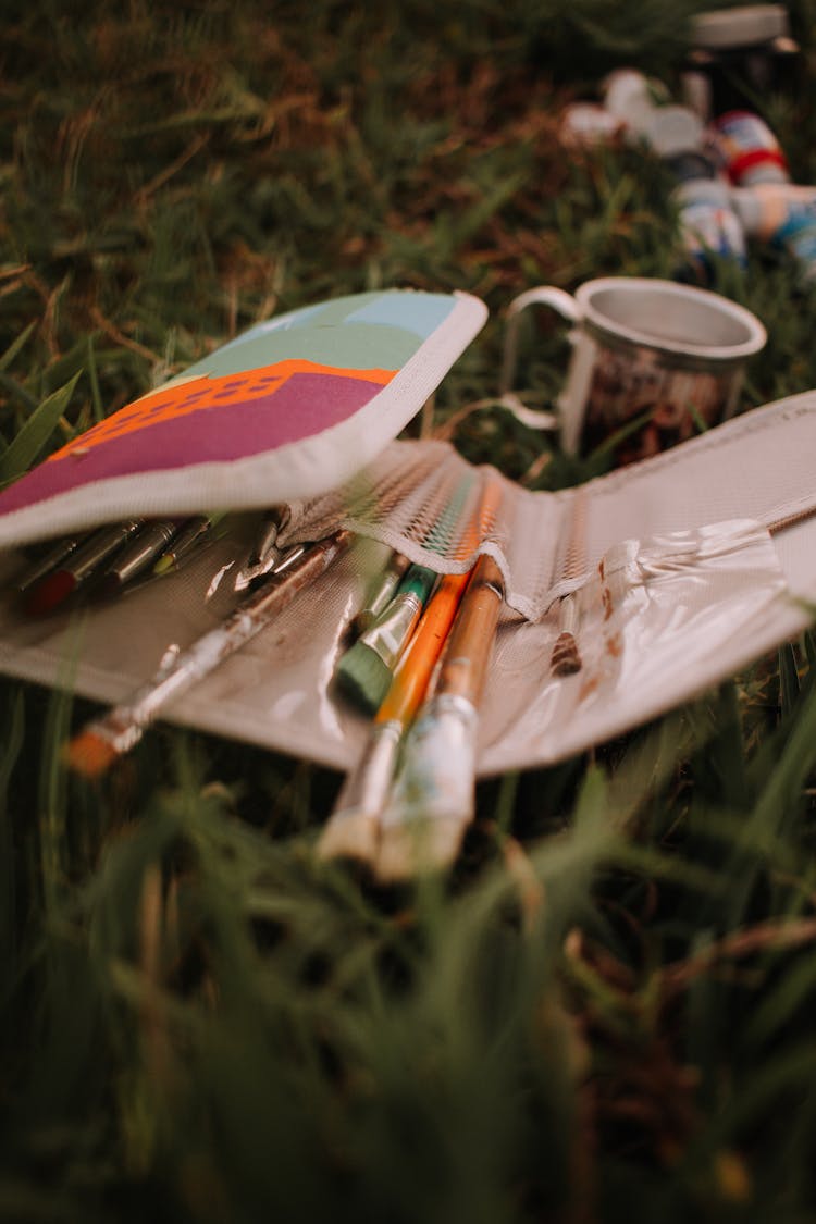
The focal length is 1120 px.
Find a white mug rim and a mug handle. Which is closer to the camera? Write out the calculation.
White mug rim: at (667, 343), depth ≈ 45.2 cm
Mug handle: at (512, 350), depth ≈ 53.2 cm
Depths: 45.2 < 53.2
Closer to the camera: white mug rim
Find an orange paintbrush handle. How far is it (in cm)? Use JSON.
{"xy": [423, 652], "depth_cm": 31.9}
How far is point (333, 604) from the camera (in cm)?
33.6
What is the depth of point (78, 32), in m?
0.651
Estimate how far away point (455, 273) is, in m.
0.602
